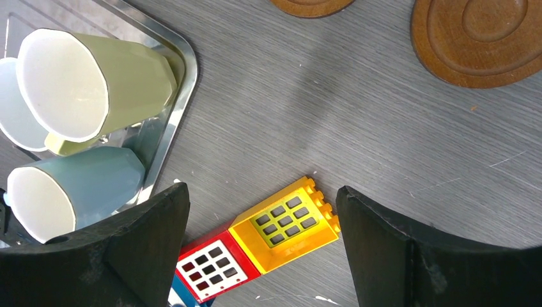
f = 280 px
Straight-line range from the fingertips to the metal tray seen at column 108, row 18: 28.5 cm.
The light blue cup is located 19.9 cm from the end effector's fingertips.
